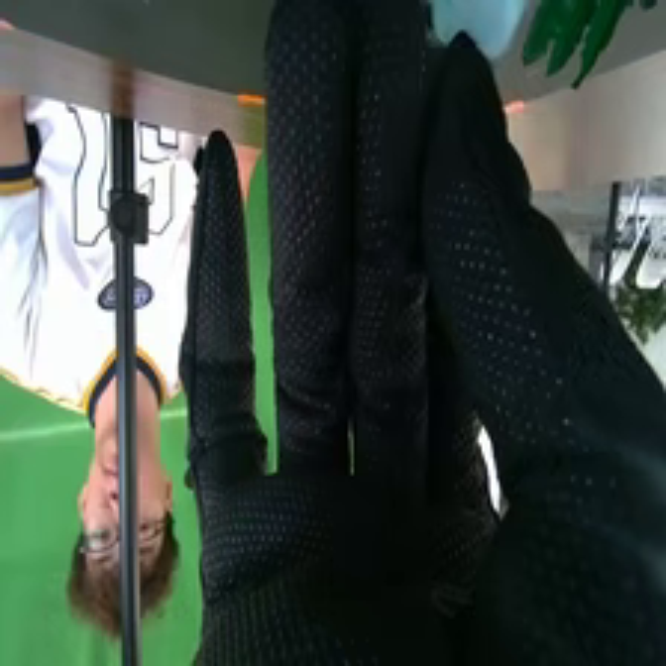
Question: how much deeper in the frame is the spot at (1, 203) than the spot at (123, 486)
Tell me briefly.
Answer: Estimated 0.209 m.

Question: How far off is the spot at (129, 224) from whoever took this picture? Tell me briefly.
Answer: 0.352 m.

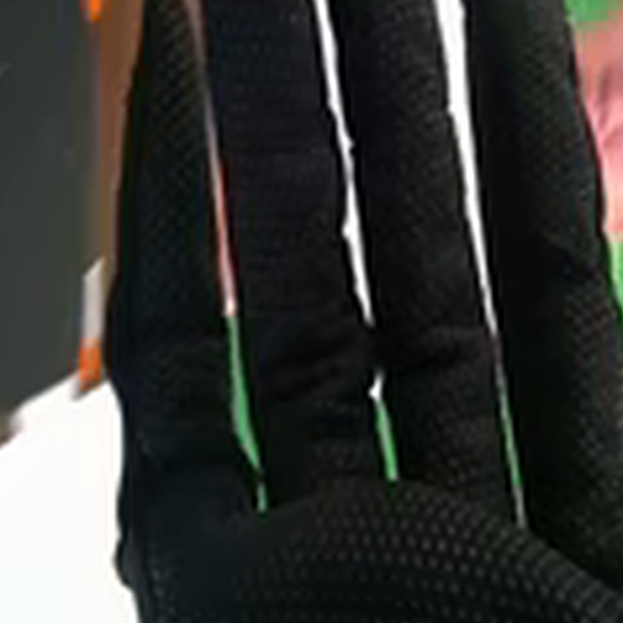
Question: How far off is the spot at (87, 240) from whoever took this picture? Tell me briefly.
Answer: 0.342 m.

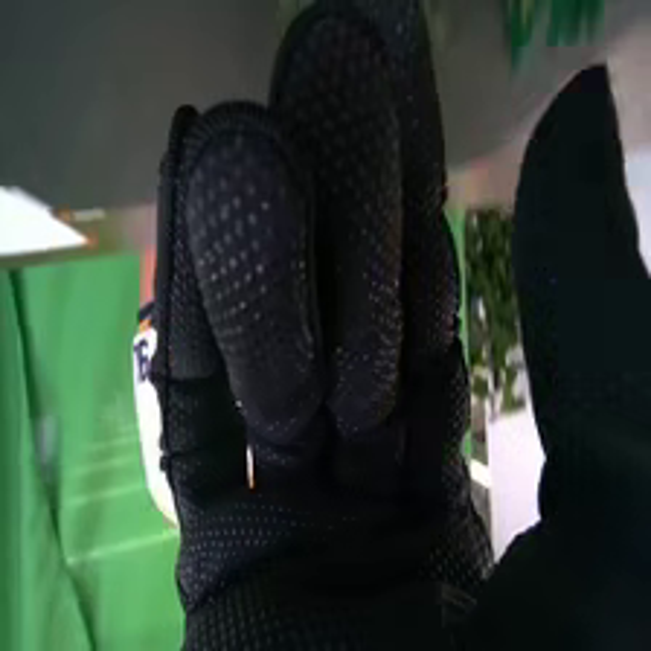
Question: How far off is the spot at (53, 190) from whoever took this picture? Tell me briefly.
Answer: 0.246 m.

